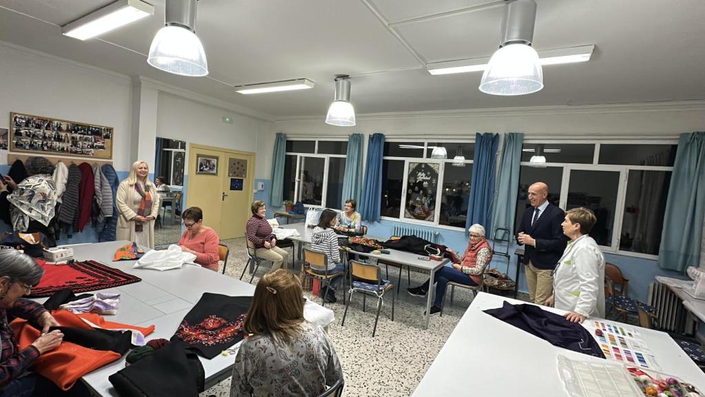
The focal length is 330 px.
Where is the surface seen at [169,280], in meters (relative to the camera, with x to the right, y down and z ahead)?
(-1.35, 0.61, 2.40)

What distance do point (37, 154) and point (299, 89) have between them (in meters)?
3.69

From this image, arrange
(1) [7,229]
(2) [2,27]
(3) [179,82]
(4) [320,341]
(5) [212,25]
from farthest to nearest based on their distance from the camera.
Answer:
(3) [179,82] → (1) [7,229] → (2) [2,27] → (5) [212,25] → (4) [320,341]

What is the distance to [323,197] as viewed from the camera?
7.39 m

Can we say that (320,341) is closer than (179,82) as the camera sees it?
Yes

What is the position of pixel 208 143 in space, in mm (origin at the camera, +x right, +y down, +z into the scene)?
(-2948, -1138, 6699)

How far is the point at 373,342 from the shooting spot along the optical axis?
3.22 metres

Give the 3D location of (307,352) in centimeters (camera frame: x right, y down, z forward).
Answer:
(-18, 62, 132)

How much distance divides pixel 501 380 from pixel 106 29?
4.14m

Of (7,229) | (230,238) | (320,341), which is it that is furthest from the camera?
(230,238)

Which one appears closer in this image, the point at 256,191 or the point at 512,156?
the point at 512,156

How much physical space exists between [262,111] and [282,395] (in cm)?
674

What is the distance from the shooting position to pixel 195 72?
2.22 metres

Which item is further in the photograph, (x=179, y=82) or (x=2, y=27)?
(x=179, y=82)

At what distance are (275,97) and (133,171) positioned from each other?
2638 millimetres

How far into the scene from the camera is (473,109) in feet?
17.9

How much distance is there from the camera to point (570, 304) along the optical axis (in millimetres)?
2303

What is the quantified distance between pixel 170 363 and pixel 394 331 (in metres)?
2.58

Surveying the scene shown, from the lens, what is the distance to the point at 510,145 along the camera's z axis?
515cm

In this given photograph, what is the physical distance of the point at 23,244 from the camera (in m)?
2.59

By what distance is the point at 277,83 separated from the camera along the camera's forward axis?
4.68 metres

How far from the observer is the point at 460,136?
5691mm

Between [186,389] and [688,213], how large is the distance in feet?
18.8
